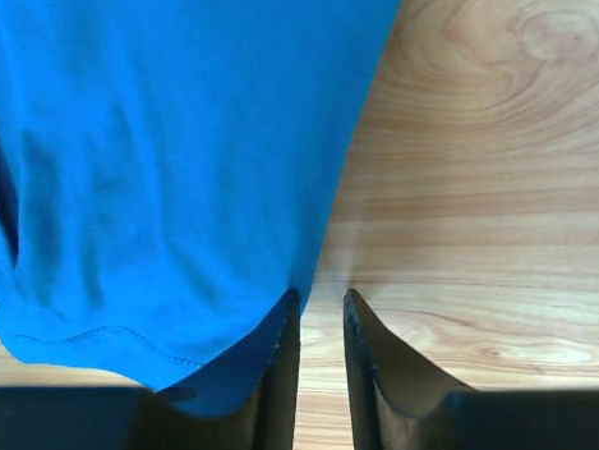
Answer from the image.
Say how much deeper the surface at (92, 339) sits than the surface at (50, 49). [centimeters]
5.2 cm
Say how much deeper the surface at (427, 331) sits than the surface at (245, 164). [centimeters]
2.2 cm
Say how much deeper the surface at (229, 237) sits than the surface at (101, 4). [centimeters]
2.4 cm
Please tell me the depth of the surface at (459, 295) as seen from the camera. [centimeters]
13.8 cm
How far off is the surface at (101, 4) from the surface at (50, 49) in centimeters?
1.8 cm
